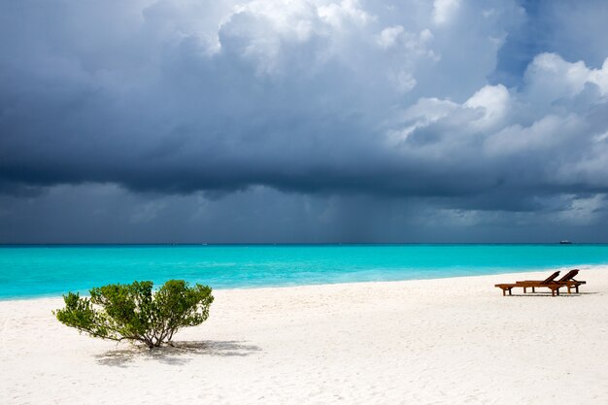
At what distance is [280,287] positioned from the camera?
33.7 metres

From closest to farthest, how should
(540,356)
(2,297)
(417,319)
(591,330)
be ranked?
(540,356) → (591,330) → (417,319) → (2,297)

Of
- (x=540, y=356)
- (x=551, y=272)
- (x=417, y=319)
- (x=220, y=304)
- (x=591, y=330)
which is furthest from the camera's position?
(x=551, y=272)

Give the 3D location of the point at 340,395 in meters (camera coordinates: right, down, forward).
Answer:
(0.58, 3.07, 8.21)

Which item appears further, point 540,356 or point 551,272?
point 551,272

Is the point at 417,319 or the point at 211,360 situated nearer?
the point at 211,360

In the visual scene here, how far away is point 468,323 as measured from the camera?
15.4 meters

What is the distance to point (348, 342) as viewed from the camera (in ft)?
42.5

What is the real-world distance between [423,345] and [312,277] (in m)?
36.3

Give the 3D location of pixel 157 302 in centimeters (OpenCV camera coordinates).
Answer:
(-324, 222, 1148)

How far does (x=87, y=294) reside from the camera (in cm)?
3375

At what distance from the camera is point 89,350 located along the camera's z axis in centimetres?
1269

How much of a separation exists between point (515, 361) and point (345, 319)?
7.59 meters

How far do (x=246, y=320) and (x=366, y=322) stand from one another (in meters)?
4.40

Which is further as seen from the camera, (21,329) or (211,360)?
(21,329)

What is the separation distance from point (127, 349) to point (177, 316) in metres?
1.69

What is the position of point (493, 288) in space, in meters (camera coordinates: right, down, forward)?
(10.65, 4.85, 29.03)

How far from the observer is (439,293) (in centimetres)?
2725

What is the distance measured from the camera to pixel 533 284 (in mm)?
23219

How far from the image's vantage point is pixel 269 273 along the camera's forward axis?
54000mm

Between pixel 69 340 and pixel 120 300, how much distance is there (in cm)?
493

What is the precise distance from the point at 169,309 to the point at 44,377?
109 inches

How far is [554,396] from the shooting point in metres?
8.00
